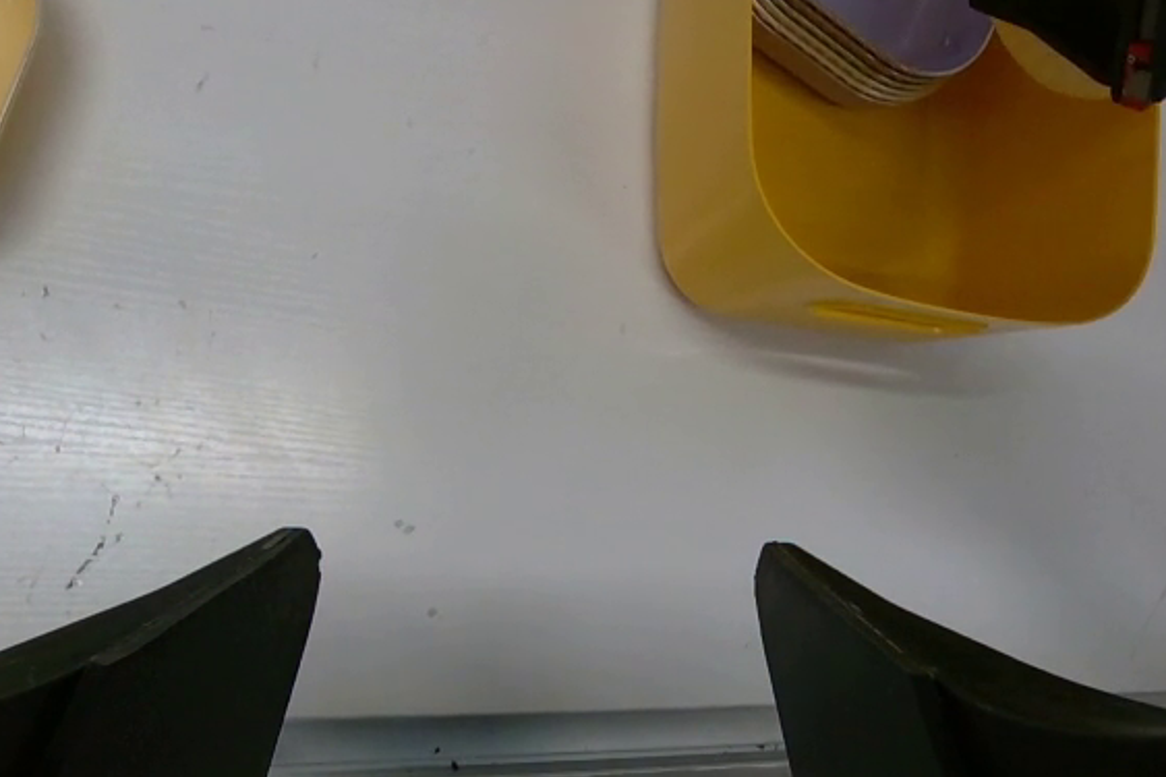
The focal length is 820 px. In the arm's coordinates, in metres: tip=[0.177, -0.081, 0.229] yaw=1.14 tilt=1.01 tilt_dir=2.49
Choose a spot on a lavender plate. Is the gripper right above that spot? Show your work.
Lavender plate: pixel (904, 7)
Going straight down, the gripper lands at: (393, 543)
Offset right in the image: about 0.254 m
Offset up in the image: about 0.282 m
Image right, in the arm's axes = (cos(yaw), sin(yaw)) = (cos(1.14), sin(1.14)) = (0.418, 0.909)
Image up, in the arm's axes = (-sin(yaw), cos(yaw)) = (-0.909, 0.418)
Move = offset right * image right + offset up * image up = 0.254 * (0.418, 0.909) + 0.282 * (-0.909, 0.418) = (-0.150, 0.349) m
Goal = tip + move = (0.177, -0.081) + (-0.150, 0.349) = (0.027, 0.268) m
Distance to move = sqrt((-0.150)^2 + 0.349^2) = 0.380 m
Lined up (within 0.02 m)? 0.380 >= 0.02, so no
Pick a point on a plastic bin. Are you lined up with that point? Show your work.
Plastic bin: pixel (982, 206)
Going straight down, the gripper lands at: (393, 543)
Offset right in the image: about 0.310 m
Offset up in the image: about 0.184 m
Image right, in the arm's axes = (cos(yaw), sin(yaw)) = (cos(1.14), sin(1.14)) = (0.418, 0.909)
Image up, in the arm's axes = (-sin(yaw), cos(yaw)) = (-0.909, 0.418)
Move = offset right * image right + offset up * image up = 0.310 * (0.418, 0.909) + 0.184 * (-0.909, 0.418) = (-0.038, 0.359) m
Goal = tip + move = (0.177, -0.081) + (-0.038, 0.359) = (0.139, 0.278) m
Distance to move = sqrt((-0.038)^2 + 0.359^2) = 0.361 m
Lined up (within 0.02 m)? 0.361 >= 0.02, so no
